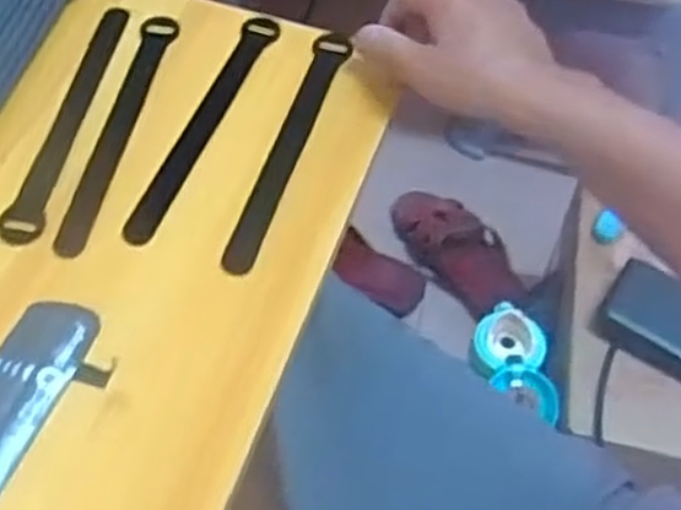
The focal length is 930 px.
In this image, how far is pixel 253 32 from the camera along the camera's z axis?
2.045 ft

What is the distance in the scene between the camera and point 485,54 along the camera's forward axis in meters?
0.517

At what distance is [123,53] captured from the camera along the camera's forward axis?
0.612m

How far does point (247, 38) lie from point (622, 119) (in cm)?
25.8

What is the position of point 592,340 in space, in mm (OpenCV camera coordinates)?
(212, 69, 811)

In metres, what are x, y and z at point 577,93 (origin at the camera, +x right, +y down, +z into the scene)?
(0.129, -0.089, 0.507)

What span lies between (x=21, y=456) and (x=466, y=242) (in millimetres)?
714

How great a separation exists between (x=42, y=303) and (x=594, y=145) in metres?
0.311

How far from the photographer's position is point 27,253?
20.72 inches

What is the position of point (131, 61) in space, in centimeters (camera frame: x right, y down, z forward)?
(-14.1, -13.1, 60.9)

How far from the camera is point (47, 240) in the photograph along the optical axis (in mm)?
528

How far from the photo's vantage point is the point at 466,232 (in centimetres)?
109.8

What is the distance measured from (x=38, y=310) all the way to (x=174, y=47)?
211 mm

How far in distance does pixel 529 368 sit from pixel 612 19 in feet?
1.336

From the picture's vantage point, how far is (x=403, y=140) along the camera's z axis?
1.140 m

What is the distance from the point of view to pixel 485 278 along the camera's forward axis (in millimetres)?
1087

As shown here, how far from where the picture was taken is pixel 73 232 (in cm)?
53.2
